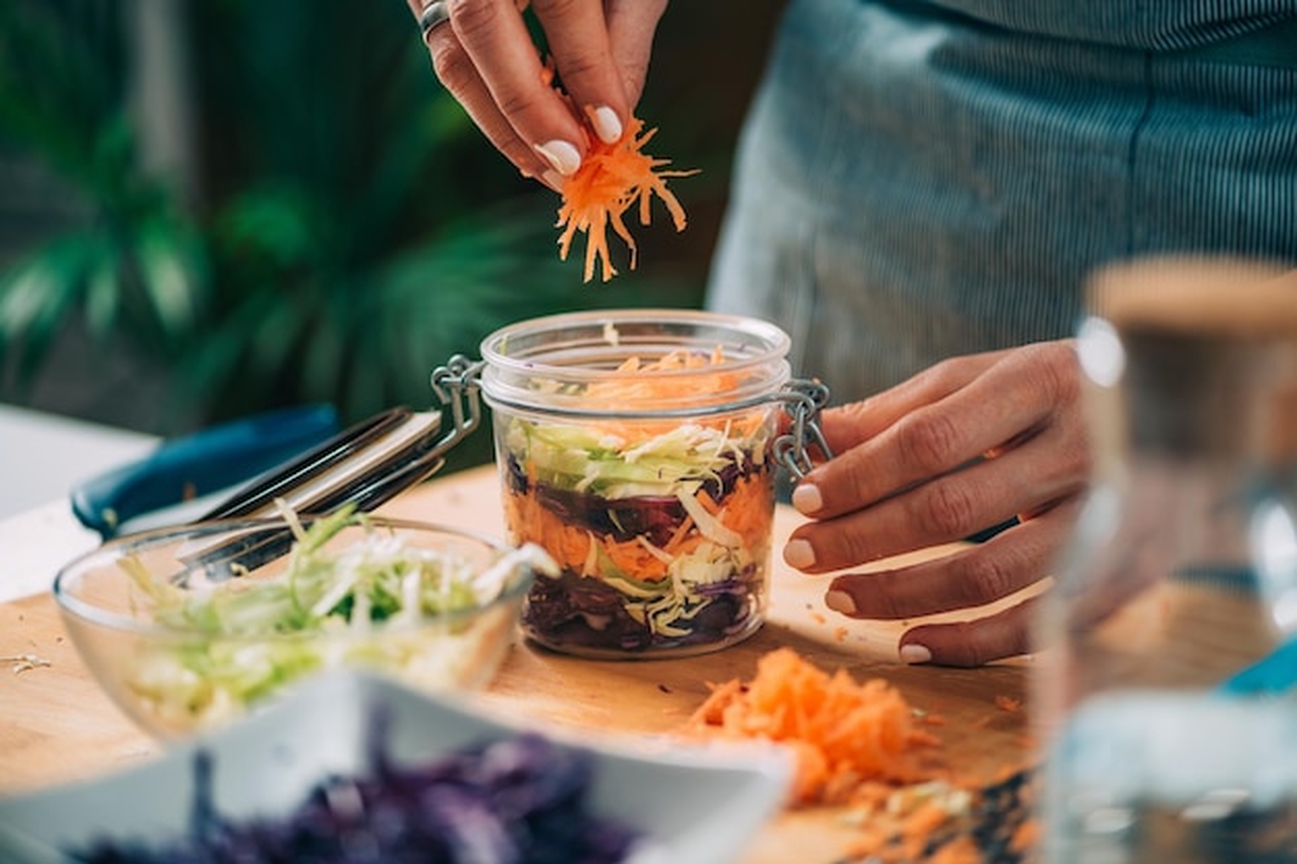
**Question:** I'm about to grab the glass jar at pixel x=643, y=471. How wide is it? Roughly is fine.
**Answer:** ~11 cm

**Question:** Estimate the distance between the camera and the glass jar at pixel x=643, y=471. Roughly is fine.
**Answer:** ~85 cm

